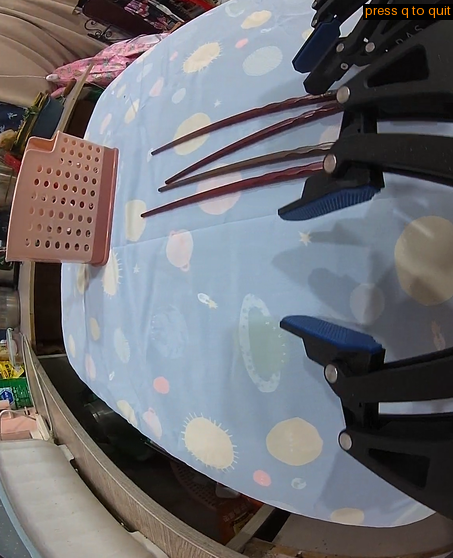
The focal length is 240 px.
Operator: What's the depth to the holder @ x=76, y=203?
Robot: 26.0 centimetres.
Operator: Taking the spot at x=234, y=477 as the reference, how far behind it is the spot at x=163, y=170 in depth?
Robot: 5.8 centimetres.
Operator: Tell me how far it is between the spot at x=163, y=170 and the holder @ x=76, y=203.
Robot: 13.1 centimetres.
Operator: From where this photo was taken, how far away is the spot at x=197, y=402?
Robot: 20.8 centimetres.
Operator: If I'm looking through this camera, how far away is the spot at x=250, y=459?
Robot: 17.3 centimetres.
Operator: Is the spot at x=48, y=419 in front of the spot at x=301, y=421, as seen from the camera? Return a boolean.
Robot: False
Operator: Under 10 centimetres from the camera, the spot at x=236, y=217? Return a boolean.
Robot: False
